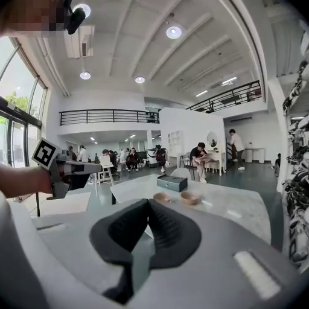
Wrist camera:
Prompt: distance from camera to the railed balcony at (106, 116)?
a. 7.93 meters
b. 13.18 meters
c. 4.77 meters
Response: c

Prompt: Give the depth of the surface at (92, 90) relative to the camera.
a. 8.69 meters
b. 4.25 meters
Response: b

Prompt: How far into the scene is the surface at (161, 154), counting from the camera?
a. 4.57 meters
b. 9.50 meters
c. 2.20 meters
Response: a

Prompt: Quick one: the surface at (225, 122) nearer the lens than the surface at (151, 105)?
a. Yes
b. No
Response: a

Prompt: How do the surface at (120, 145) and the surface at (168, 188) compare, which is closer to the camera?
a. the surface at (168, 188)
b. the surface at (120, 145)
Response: a

